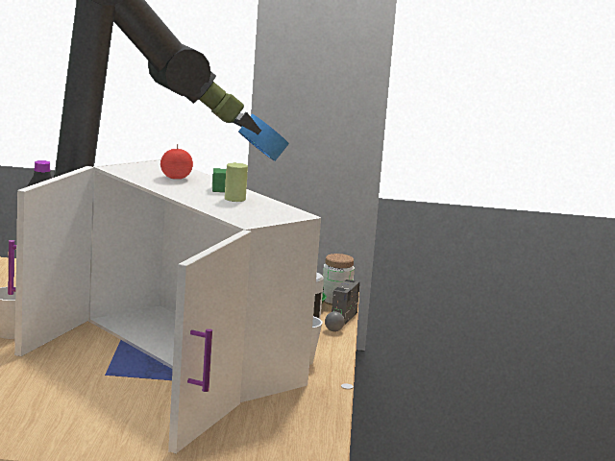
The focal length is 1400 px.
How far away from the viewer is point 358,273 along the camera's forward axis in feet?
16.406

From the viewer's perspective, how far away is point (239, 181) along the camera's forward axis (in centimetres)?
246.0

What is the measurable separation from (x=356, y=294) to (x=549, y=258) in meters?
3.693

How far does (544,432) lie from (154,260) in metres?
2.099

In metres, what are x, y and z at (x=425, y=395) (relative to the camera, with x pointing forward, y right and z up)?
(4.722, 0.398, -0.557)

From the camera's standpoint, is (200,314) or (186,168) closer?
(200,314)

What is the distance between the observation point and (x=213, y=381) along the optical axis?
2.263 metres

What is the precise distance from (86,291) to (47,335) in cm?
14.0

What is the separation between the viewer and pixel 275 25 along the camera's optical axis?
477.7 centimetres

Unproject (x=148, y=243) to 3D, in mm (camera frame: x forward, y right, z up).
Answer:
(2764, -314, -26)

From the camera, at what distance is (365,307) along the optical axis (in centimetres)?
503.4

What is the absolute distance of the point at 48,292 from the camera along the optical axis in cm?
256.5

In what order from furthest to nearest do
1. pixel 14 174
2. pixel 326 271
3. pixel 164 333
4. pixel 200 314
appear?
1. pixel 14 174
2. pixel 326 271
3. pixel 164 333
4. pixel 200 314

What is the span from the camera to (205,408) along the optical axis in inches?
88.59

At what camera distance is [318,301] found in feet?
8.879

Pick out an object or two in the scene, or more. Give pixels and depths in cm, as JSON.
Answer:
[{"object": "jar", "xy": [336, 273], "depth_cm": 290.0}]

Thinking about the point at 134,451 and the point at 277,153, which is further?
the point at 277,153

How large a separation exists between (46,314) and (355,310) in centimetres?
64.9
